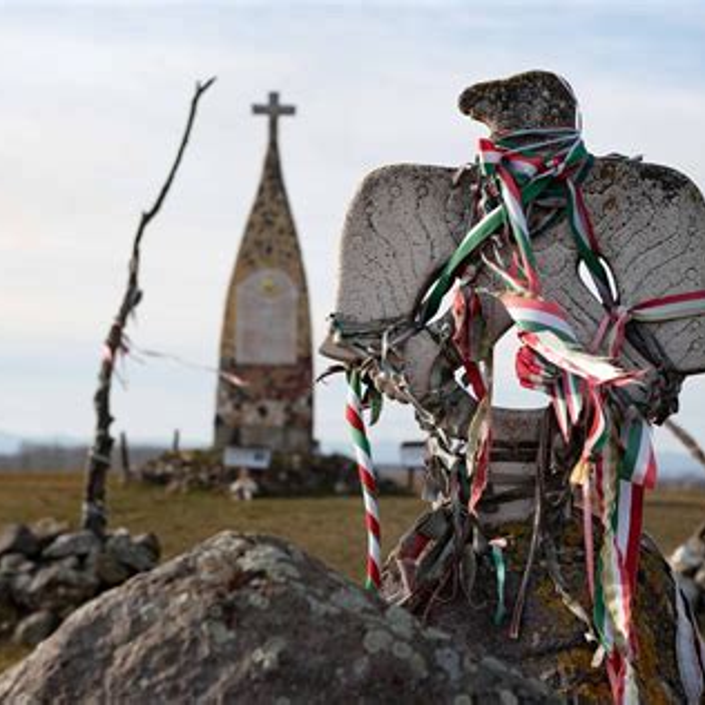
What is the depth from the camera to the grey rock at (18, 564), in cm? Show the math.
Edges: (0, 562), (34, 565)
Actual size parallel to the image plane ~ 33.5 cm
Size in the image = sqrt((34 - 0)**2 + (565 - 562)**2) = 34 px
Focal length ~ 1410 px
Depth = focal length * actual size / size in the image = 1410 * 33.5 / 34 = 1389.3 cm
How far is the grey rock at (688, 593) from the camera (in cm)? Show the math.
Edges: (675, 574), (696, 609)
Actual size parallel to the image plane ~ 37.2 cm
Size in the image = sqrt((696 - 675)**2 + (609 - 574)**2) = 41 px
Depth = focal length * actual size / size in the image = 1410 * 37.2 / 41 = 1279.3 cm
